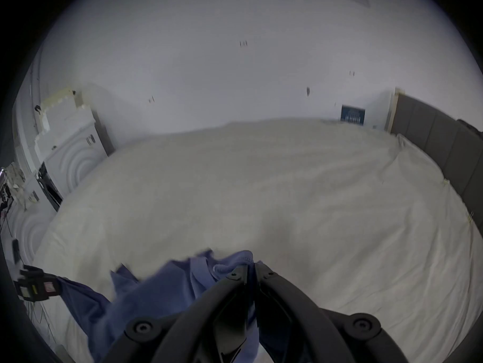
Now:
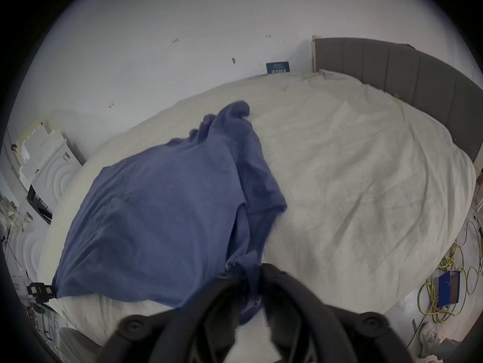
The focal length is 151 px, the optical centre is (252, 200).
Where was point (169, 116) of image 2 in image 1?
[219, 154]
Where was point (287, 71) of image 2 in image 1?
[361, 122]
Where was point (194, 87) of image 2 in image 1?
[254, 110]
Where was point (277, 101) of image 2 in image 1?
[381, 211]
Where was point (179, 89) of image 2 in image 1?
[236, 108]
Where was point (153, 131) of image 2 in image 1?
[192, 179]
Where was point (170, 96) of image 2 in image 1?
[223, 113]
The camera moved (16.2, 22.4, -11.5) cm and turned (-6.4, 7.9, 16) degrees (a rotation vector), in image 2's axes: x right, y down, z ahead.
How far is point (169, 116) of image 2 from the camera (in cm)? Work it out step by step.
Same point in image 1: (219, 154)
Lens distortion: too large to triangulate
Estimated depth ≈ 55.3 cm
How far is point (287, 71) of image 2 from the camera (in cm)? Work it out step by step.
Same point in image 1: (361, 122)
Lens distortion: too large to triangulate
Estimated depth ≈ 84.6 cm
